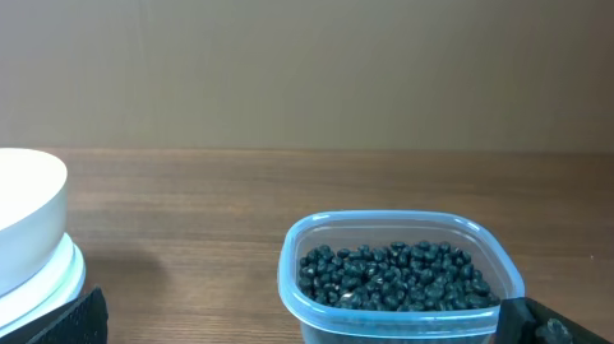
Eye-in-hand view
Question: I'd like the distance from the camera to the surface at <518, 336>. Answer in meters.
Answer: about 0.089 meters

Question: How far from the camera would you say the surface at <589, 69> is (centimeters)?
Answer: about 58.7 centimeters

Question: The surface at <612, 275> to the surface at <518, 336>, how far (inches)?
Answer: about 15.4 inches

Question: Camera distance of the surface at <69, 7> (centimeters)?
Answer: about 54.6 centimeters

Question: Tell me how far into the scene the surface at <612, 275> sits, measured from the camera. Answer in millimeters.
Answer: about 388 millimeters

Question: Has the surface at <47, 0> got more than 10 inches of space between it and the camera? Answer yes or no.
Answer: yes

